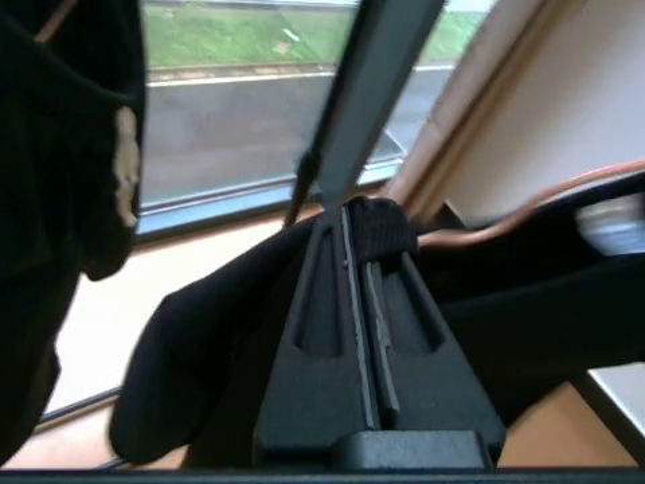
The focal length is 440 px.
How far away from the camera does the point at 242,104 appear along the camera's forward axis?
1.261 meters

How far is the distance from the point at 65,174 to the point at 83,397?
91.2 centimetres

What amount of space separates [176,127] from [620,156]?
4.062 ft

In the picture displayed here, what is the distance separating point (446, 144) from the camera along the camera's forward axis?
138.0 cm

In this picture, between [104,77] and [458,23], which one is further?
[458,23]

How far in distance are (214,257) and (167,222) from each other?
0.600ft

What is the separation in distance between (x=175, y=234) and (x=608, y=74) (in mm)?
1324

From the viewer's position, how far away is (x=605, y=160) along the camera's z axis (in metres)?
1.235

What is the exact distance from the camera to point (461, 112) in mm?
1282

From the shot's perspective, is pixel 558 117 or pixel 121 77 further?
pixel 558 117

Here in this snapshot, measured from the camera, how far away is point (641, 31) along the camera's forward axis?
106.4cm

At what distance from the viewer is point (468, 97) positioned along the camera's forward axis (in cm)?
124.8

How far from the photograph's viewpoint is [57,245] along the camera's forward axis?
1.172ft

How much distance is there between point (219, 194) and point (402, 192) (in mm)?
635

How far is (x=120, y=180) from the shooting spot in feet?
1.397

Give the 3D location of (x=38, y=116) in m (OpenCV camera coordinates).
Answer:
(-0.184, -0.082, 0.278)

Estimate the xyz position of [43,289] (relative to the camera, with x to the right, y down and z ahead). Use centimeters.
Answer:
(-24.4, 4.2, 37.6)

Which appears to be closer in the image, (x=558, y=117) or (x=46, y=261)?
(x=46, y=261)

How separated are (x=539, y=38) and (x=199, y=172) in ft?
3.447

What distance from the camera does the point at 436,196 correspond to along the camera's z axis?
61.63 inches

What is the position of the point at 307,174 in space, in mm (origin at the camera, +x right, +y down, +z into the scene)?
(-22, -95, 610)
